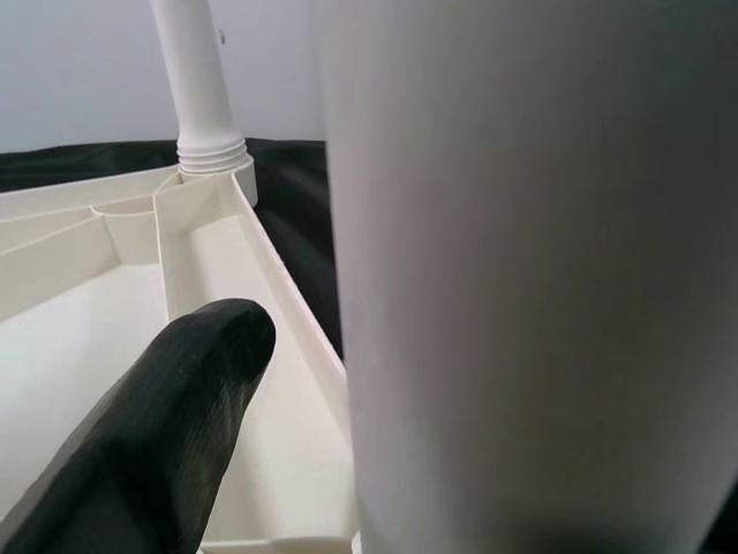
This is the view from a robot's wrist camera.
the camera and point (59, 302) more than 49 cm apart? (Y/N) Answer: N
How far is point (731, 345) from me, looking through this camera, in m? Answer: approx. 0.052 m
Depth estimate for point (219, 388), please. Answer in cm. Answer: approx. 7.2 cm
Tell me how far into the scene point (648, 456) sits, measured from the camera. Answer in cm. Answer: approx. 5.6 cm
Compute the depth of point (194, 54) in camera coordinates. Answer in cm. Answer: approx. 33.0 cm
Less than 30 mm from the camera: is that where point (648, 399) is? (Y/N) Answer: N
